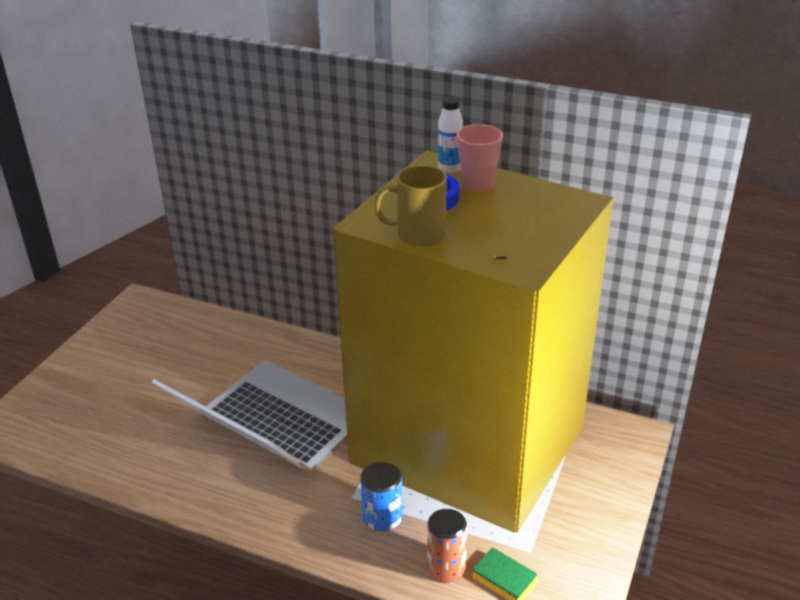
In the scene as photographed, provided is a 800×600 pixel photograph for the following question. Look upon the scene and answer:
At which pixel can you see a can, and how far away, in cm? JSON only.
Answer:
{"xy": [446, 545], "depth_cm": 156.9}

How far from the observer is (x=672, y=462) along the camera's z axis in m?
2.24

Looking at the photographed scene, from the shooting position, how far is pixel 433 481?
69.09 inches

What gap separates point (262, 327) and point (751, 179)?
2.76 m

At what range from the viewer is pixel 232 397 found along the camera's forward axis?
6.578ft

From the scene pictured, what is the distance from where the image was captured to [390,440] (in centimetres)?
175.7

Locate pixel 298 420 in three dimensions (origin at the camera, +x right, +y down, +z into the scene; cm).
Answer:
(-20.9, 24.8, 194.5)

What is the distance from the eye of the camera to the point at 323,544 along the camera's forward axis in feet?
5.58

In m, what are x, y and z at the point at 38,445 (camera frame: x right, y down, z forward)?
(-0.733, 0.295, 1.916)

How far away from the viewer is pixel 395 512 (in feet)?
5.58

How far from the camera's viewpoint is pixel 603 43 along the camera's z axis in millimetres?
4327

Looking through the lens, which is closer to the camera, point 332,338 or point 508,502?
point 508,502

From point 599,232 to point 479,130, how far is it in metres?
0.27

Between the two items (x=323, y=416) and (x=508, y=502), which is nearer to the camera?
(x=508, y=502)

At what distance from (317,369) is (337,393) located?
9.4 centimetres

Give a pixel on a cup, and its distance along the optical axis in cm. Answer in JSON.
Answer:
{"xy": [479, 156], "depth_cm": 158.5}

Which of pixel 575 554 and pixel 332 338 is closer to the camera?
pixel 575 554

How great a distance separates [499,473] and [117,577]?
1.34 meters

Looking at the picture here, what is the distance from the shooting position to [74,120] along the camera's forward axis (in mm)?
3517
